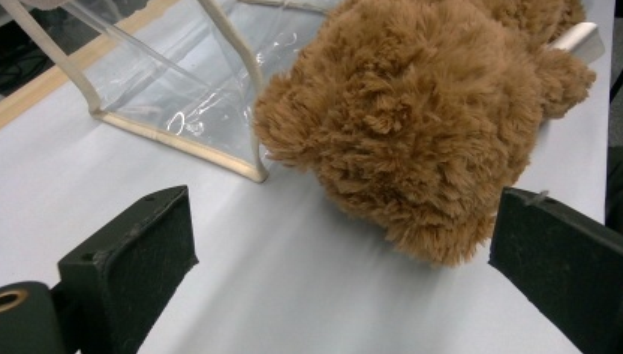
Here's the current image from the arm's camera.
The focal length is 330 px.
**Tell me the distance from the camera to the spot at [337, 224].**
About 227 millimetres

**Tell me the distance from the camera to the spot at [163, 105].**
About 319 millimetres

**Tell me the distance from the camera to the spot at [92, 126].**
About 315 millimetres

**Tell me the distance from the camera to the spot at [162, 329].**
About 197 millimetres

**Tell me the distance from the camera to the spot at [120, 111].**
About 320 millimetres

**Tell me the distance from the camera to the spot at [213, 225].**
About 237 millimetres

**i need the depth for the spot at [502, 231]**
About 89 millimetres

